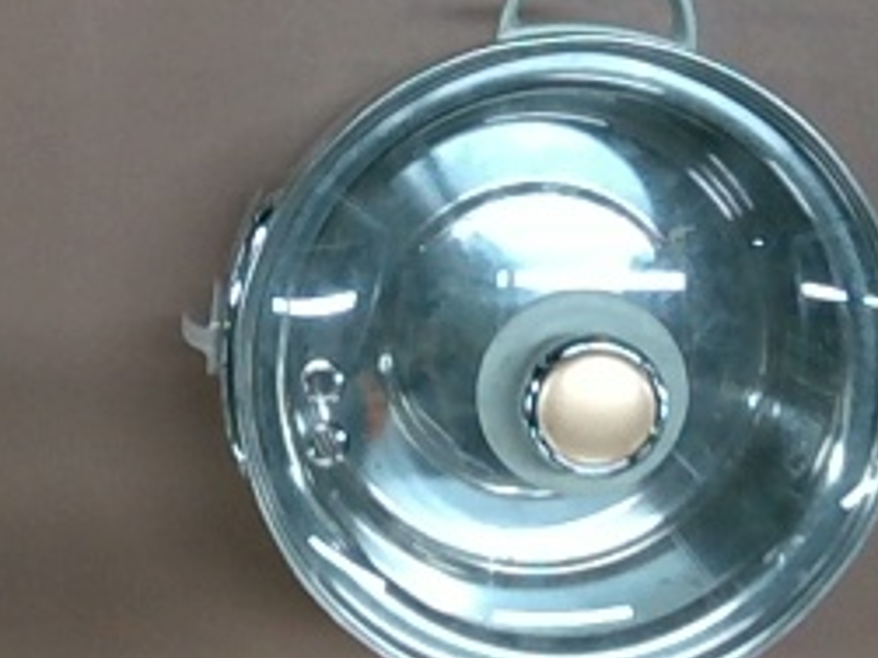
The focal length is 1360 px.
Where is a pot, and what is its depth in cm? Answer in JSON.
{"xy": [554, 344], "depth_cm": 47.0}
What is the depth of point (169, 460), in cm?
60.8
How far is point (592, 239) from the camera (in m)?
0.581
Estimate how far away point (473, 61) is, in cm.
52.9
